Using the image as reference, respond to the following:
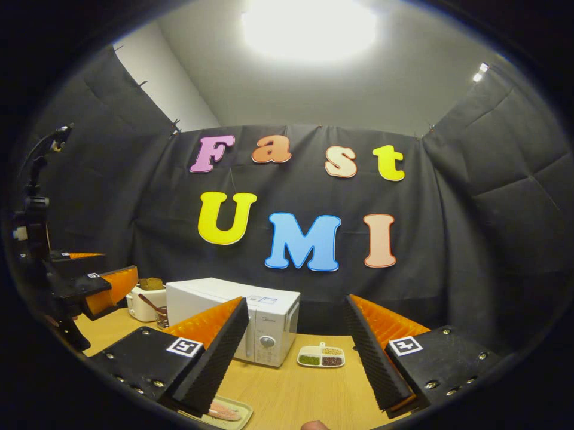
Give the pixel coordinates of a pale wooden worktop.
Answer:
[295, 389]

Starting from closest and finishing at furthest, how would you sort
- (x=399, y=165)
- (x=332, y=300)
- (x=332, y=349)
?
(x=332, y=349) → (x=332, y=300) → (x=399, y=165)

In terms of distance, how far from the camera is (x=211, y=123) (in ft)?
7.64

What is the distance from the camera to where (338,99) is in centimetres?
186.1

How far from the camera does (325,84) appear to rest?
168.5cm

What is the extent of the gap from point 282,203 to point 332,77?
1873mm

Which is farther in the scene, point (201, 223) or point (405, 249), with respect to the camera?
point (201, 223)

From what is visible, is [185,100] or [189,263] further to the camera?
[185,100]

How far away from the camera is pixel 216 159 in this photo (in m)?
1.10

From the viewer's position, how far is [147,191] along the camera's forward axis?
102.8 cm

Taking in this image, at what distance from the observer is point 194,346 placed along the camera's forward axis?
0.203ft

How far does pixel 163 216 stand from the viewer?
3.174ft

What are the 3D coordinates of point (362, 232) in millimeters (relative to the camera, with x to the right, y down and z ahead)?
(355, 91, 851)

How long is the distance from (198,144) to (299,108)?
1604 millimetres

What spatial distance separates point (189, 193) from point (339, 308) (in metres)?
1.07

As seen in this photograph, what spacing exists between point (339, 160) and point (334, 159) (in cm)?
2.8

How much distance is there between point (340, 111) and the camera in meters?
2.05

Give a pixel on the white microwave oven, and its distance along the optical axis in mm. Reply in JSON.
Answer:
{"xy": [275, 326], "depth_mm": 402}

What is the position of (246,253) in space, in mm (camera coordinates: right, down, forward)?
(-197, 211, 893)
